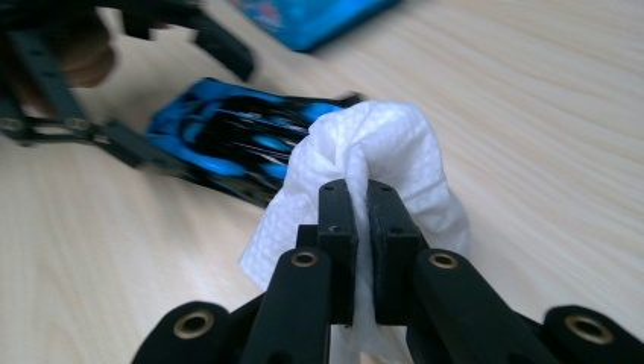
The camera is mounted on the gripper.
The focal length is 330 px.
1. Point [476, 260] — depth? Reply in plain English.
Around 14.8 cm.
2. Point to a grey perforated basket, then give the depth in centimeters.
I'd need a view that shows the grey perforated basket, and this one doesn't.
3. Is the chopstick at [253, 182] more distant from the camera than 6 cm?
This photo doesn't show any chopstick.
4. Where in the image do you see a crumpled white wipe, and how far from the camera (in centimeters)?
[372, 143], 9.9 cm
